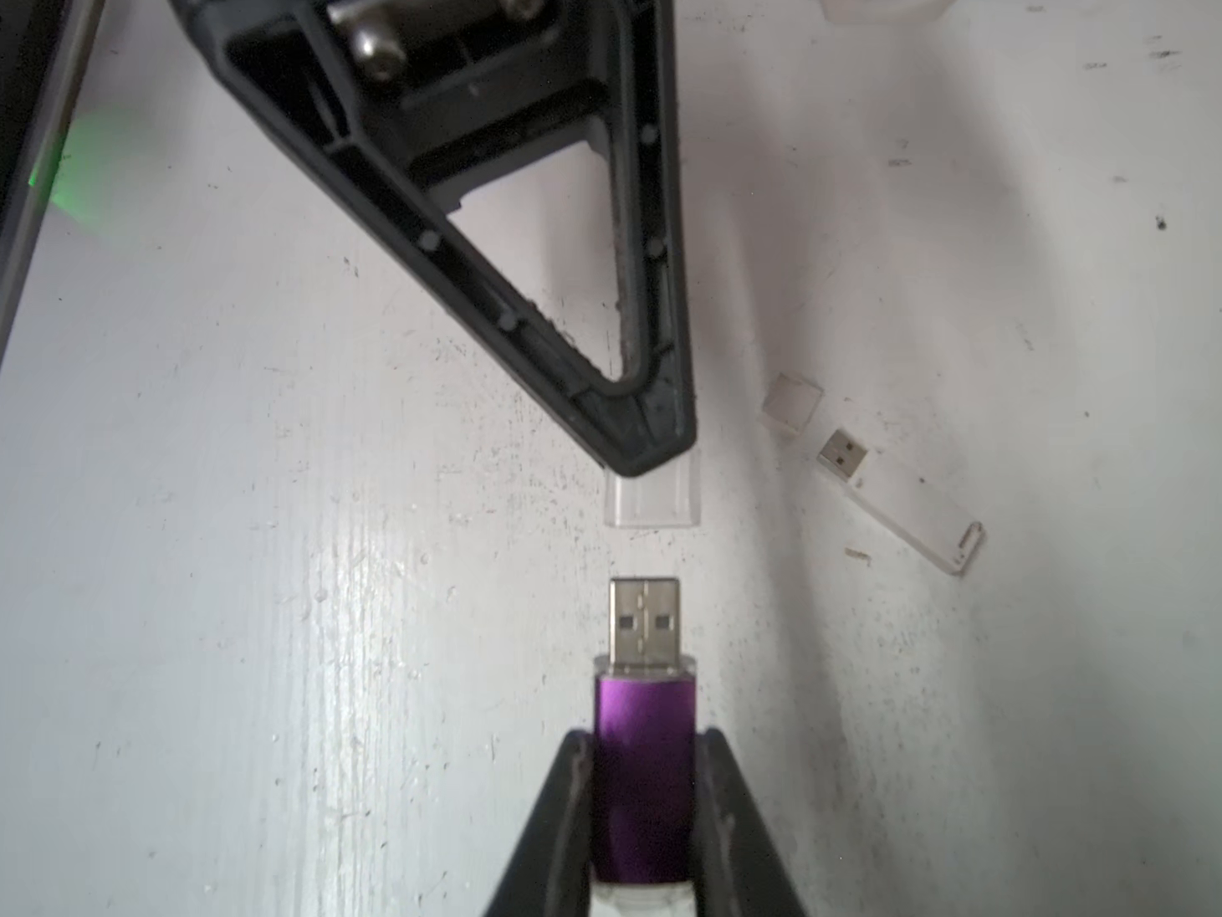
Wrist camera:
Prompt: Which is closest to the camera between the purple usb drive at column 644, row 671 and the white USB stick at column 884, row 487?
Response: the purple usb drive

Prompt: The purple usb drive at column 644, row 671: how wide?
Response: around 1.6 centimeters

